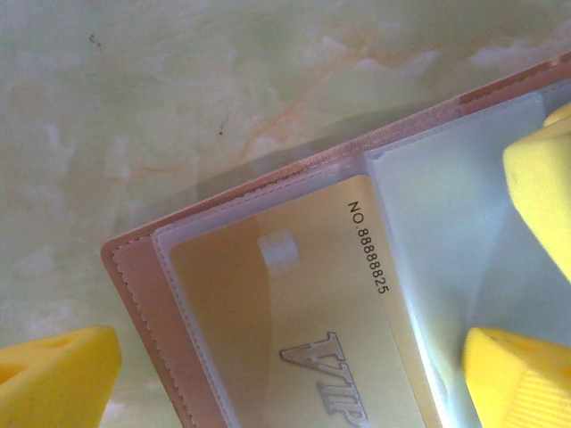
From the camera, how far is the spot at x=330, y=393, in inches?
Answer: The distance from the camera to the spot at x=330, y=393 is 3.7 inches.
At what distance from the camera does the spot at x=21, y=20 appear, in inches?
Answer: The z-distance from the camera to the spot at x=21, y=20 is 3.8 inches.
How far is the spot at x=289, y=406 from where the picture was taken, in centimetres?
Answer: The spot at x=289, y=406 has a depth from the camera of 9.4 centimetres.
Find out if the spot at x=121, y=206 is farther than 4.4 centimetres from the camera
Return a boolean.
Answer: True
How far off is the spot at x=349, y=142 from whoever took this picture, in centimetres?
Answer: From the viewpoint of this photo, the spot at x=349, y=142 is 9.5 centimetres away.
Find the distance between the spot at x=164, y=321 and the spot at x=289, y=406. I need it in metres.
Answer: The estimated distance from the spot at x=289, y=406 to the spot at x=164, y=321 is 0.041 metres.
